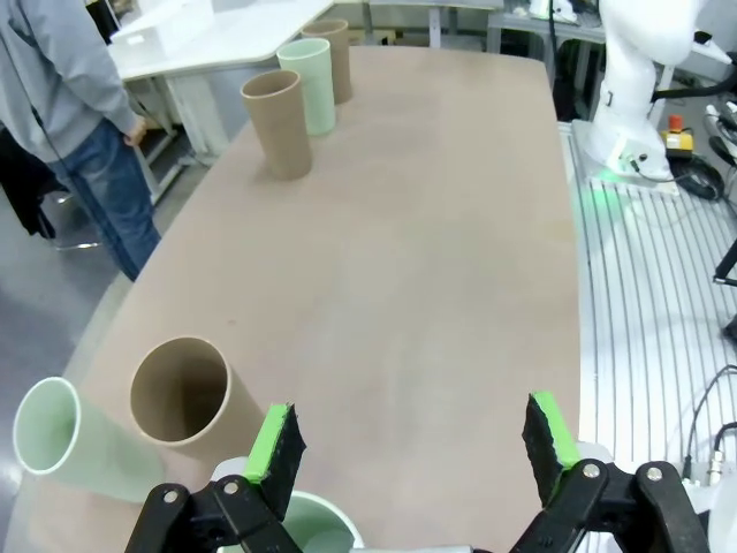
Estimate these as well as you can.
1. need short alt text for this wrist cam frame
Open gripper over a table with tan and green cups
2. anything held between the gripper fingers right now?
No, nothing between them
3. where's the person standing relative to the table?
The person is standing next to the table, on its left side.
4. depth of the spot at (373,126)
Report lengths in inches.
28.4
